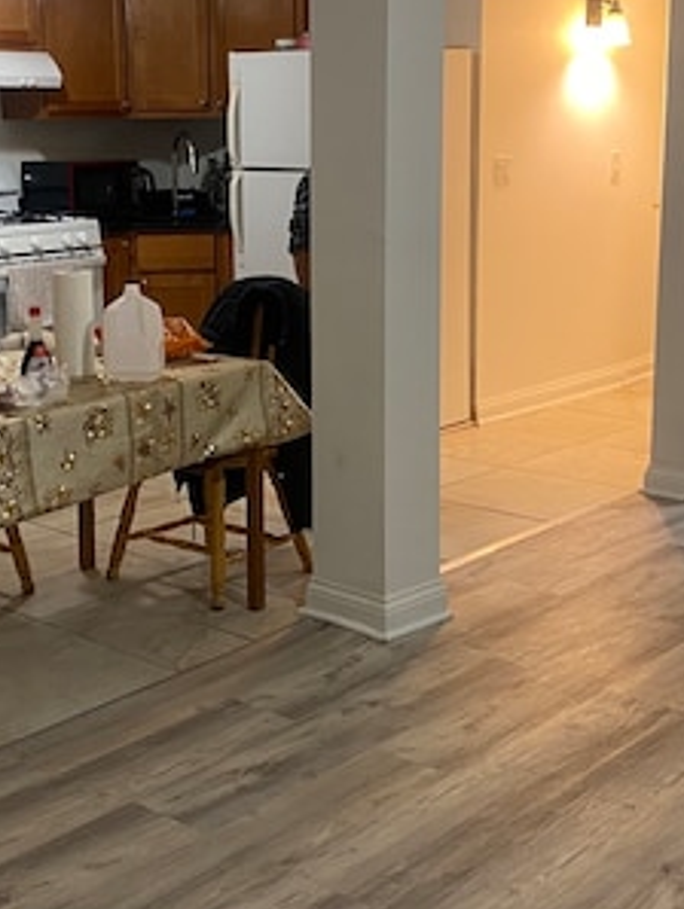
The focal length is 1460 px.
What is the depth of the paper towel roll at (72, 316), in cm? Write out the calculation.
Edge pixels: (74, 269), (77, 380)
Real size ≈ 28.2 cm
Size in the image = √((77 - 74)² + (380 - 269)²) = 111 px
Distance = focal length × real size / size in the image = 1460 × 28.2 / 111 = 370.9 cm
